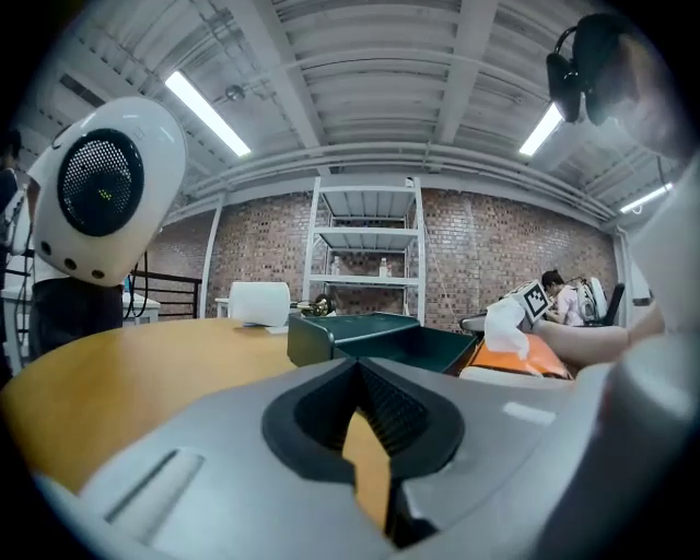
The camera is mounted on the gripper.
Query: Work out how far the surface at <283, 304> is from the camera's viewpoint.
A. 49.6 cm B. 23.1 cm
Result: A
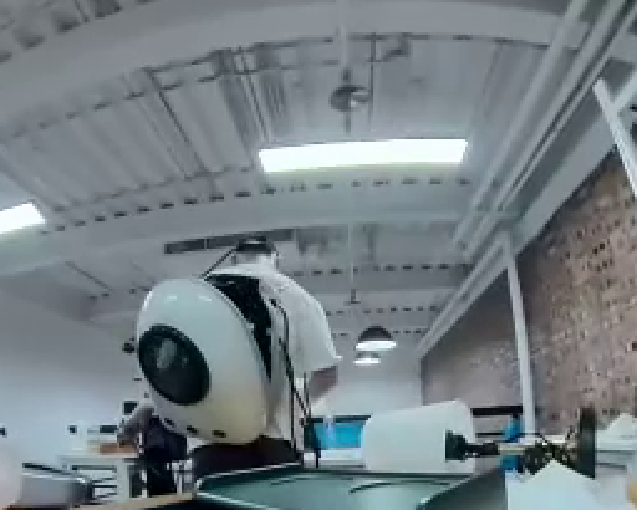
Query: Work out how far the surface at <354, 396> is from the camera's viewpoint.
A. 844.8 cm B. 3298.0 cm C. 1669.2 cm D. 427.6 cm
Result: D
